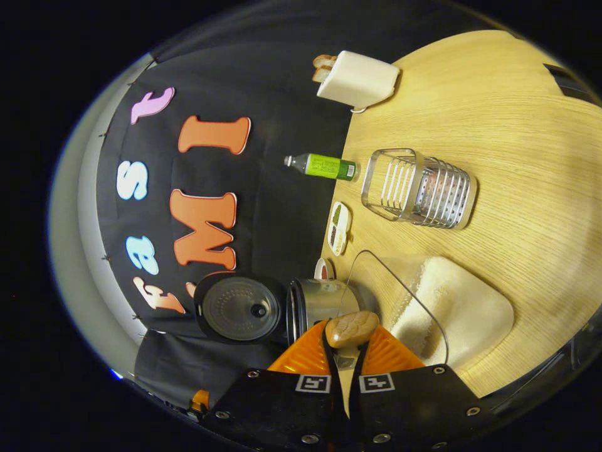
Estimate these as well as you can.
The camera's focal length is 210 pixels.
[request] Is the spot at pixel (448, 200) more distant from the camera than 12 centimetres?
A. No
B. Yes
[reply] B
